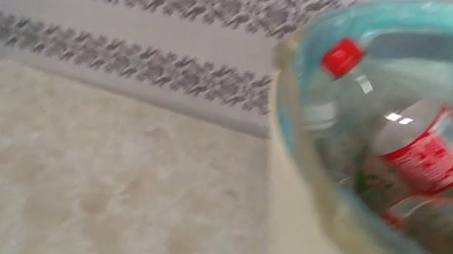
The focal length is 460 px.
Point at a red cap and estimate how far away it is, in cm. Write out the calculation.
Pixel: (344, 56)
Edge pixels: (327, 70), (357, 44)
Apparent size = √((357 - 327)² + (70 - 44)²) = 40 px
Physical size ≈ 2.9 cm
Distance = focal length × physical size / apparent size = 460 × 2.9 / 40 = 33.4 cm
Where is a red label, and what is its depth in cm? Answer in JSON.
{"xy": [440, 158], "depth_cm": 31.8}
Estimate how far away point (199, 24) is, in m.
0.605
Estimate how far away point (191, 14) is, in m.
0.599
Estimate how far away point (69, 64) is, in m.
0.771
